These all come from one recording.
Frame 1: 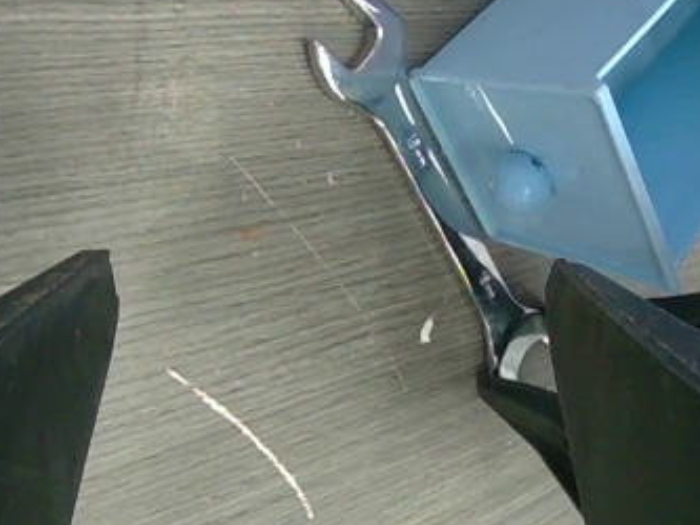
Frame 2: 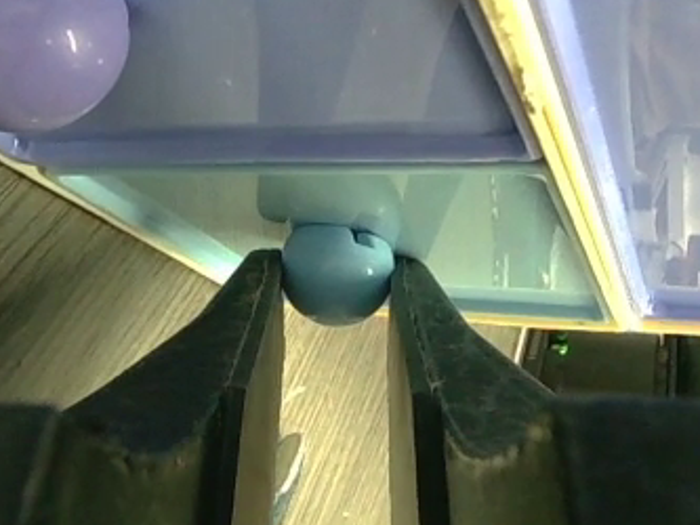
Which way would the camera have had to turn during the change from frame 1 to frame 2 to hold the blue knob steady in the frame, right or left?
Left.

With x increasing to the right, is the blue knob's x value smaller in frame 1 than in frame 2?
No.

